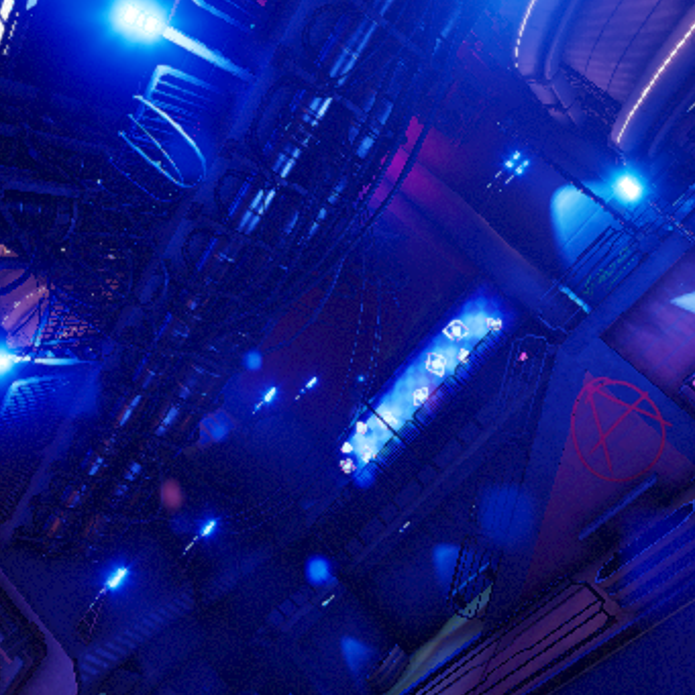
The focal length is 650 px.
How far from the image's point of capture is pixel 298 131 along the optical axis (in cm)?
1456

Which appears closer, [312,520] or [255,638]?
[255,638]

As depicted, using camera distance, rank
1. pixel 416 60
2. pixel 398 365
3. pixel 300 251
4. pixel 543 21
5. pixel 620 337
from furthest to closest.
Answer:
pixel 398 365
pixel 543 21
pixel 620 337
pixel 300 251
pixel 416 60

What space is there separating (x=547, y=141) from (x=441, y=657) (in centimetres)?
2658

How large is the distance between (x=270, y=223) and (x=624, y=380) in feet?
32.1

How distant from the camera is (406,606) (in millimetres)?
27530

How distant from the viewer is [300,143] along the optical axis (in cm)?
1458

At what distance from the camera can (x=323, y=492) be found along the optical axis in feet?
107

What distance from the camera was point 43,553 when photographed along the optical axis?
19372 mm

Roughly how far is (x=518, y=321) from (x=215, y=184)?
1968 cm

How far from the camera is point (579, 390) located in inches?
707

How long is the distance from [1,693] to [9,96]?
16691 mm

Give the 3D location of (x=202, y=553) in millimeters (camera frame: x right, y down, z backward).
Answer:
(-5936, 8421, -25113)

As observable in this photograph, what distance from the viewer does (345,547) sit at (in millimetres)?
28590

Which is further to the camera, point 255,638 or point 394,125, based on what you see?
point 255,638

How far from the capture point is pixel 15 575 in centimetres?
1819

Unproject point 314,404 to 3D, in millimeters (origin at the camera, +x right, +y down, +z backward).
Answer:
(-1983, 3404, -36678)

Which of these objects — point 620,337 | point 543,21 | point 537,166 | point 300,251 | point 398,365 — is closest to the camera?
point 300,251

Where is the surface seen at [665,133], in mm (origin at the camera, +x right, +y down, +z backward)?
(10017, -6572, -23550)

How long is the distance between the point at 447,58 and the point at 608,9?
12.1m

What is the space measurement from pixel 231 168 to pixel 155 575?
46.9 feet

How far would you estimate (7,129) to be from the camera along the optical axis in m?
14.6
